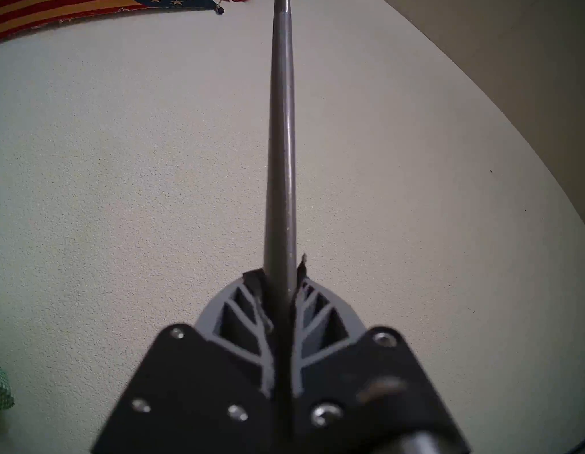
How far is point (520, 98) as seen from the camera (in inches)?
53.15

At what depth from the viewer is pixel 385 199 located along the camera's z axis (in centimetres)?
67.6

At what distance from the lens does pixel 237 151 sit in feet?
1.823

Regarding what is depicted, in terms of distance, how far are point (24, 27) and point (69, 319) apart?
2.218ft

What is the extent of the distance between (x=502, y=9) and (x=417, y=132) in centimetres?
113.4

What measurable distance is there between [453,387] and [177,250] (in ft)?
1.922

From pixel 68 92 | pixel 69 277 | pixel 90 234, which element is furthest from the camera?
pixel 68 92

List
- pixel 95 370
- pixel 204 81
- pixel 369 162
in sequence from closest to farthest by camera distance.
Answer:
pixel 95 370 < pixel 204 81 < pixel 369 162

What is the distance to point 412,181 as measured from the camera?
2.484 ft

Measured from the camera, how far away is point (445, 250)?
0.688 metres

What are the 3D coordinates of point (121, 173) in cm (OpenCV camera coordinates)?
(-28.7, -8.8, 43.4)

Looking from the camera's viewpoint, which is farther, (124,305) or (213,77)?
(213,77)

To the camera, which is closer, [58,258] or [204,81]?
[58,258]

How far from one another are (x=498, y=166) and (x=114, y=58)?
1377mm

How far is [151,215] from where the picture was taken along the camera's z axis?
1.410ft

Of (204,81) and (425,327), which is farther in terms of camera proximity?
(204,81)

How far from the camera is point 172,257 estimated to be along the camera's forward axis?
417 mm

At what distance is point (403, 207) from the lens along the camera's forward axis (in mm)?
693

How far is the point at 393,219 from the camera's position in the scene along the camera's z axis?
0.658 metres

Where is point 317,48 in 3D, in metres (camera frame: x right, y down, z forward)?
(0.091, -0.607, 0.884)

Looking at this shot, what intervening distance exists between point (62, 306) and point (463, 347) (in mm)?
738

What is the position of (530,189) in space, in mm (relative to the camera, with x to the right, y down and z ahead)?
(1088, -157, 1148)

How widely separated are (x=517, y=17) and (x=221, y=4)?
152.2 cm
